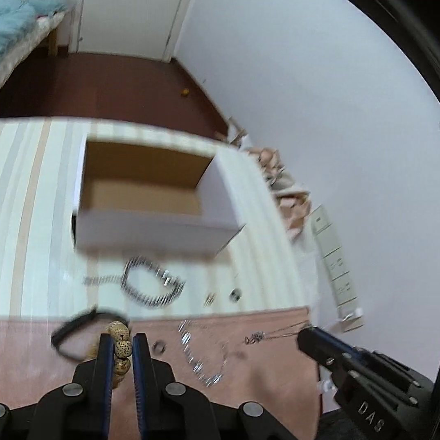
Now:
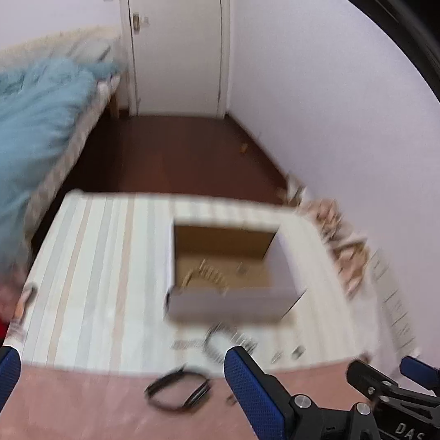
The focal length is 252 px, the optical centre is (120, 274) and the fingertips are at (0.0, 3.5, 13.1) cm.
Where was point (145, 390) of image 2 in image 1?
[52, 337]
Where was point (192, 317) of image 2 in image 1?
[106, 247]
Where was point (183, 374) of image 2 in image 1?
[96, 317]
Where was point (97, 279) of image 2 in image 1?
out of view
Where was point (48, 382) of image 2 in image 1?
out of view
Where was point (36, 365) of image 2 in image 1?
out of view
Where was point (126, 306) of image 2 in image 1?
[29, 237]
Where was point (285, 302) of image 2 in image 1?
[220, 235]
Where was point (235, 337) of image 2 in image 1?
[158, 273]
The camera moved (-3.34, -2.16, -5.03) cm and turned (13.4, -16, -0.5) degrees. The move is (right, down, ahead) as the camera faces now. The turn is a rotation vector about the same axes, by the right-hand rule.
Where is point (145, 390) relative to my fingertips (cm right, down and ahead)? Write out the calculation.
In image 1: (52, 337)
Lens distortion: too large to triangulate
Depth ≈ 27.4 cm
Right of the camera ≈ 2.9 cm
Down from the camera ≈ 13.6 cm
From the fingertips = (right, down, depth) − fingertips = (2.9, 13.6, 27.4) − (0.0, 3.5, 13.1) = (2.9, 10.1, 14.3) cm
If I closed now, would that point be between the fingertips? no
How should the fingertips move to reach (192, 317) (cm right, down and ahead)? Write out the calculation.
In image 1: (106, 247)
Lens distortion: too large to triangulate
Depth ≈ 32.6 cm
Right of the camera ≈ 9.6 cm
Down from the camera ≈ 5.8 cm
From the fingertips = (right, down, depth) − fingertips = (9.6, 5.8, 32.6) − (0.0, 3.5, 13.1) = (9.6, 2.3, 19.5) cm
If I closed now, would that point be between the fingertips? no
